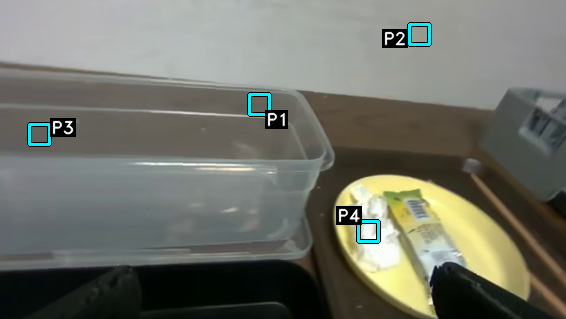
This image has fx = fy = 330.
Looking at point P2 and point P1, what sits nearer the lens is point P1.
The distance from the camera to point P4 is thirty centimetres.
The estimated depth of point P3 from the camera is thirty-three centimetres.
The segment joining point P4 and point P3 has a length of thirty-three centimetres.
